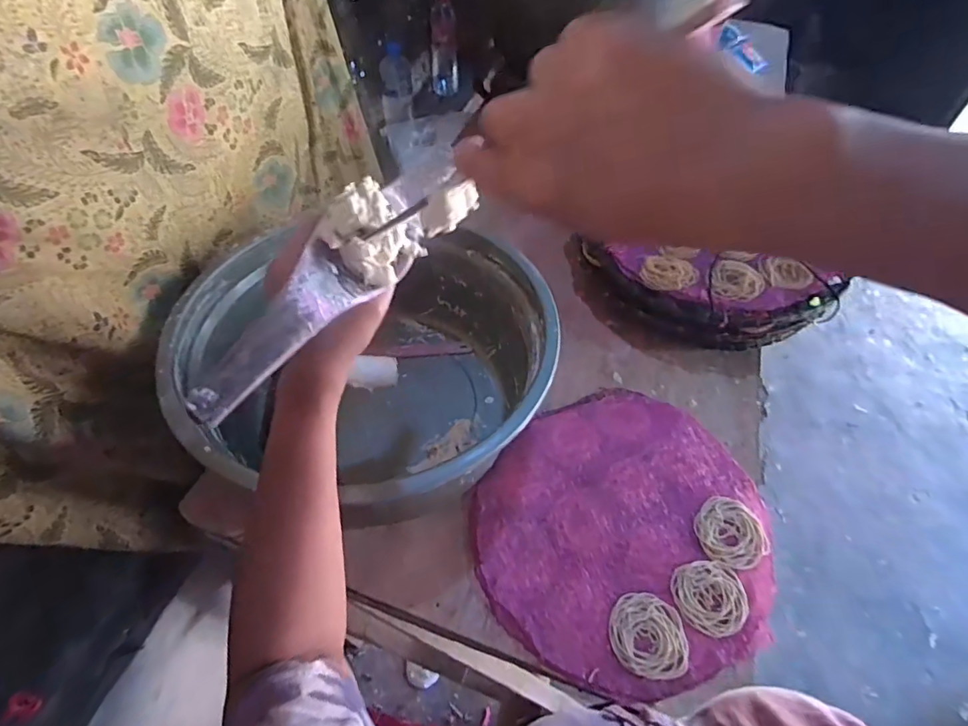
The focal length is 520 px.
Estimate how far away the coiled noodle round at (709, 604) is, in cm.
55.7
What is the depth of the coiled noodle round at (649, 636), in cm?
53.2
